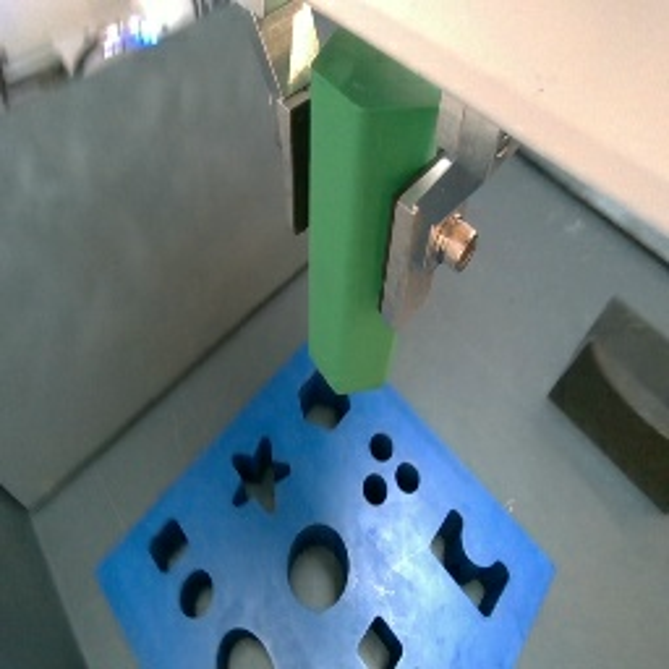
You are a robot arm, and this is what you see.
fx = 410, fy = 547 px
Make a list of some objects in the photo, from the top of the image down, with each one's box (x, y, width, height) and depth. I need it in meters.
1. dark brown block: [549, 301, 120, 211]; 0.342 m
2. blue shape sorting board: [99, 350, 455, 319]; 0.282 m

